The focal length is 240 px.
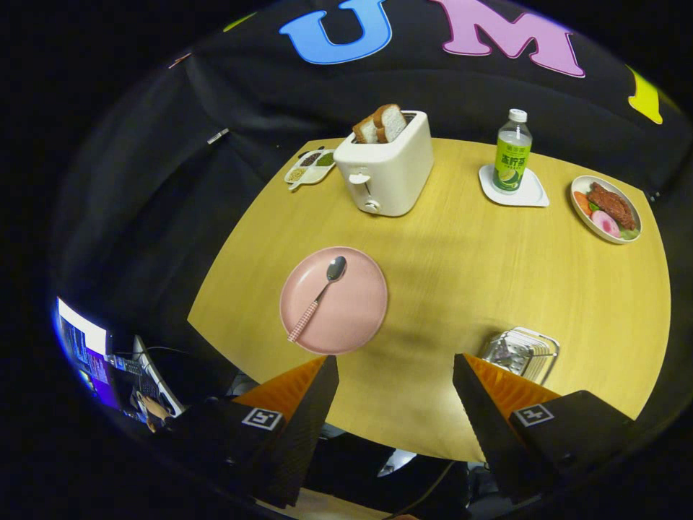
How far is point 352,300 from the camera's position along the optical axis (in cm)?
39.0

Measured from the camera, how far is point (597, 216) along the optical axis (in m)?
0.25

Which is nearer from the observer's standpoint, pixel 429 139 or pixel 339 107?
pixel 429 139

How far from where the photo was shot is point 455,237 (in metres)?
0.39

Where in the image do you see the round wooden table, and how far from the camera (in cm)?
[464, 289], 33.0 cm

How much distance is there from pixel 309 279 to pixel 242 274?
21.5 cm

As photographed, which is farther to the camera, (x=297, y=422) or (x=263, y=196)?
(x=263, y=196)

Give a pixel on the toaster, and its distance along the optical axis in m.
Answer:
[385, 169], 0.344 m

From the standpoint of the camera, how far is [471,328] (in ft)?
0.97

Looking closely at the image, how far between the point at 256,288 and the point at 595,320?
2.149 feet

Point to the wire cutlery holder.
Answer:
[522,352]

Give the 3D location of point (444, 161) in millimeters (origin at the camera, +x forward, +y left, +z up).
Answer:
(509, -230, 289)

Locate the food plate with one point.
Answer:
[606,209]

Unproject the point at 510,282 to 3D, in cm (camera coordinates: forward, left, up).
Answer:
(30.3, -25.3, -3.8)

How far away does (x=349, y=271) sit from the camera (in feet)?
1.38

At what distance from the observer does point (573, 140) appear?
32.9cm

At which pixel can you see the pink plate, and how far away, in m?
(355, 318), 0.370 m

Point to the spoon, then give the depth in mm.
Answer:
(319, 296), 409 mm

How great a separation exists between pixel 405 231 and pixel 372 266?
0.10m

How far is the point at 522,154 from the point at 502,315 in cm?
30.9

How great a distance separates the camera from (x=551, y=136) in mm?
375

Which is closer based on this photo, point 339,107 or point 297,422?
point 297,422

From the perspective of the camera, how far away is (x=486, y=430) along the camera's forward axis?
62 millimetres
